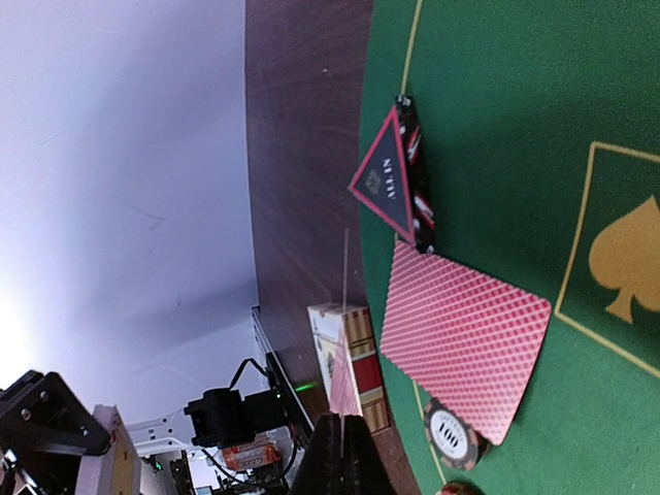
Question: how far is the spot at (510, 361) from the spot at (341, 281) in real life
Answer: 15.8 centimeters

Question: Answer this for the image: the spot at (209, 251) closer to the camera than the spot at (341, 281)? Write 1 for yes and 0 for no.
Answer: 0

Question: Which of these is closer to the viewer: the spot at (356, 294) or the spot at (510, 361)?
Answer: The spot at (510, 361)

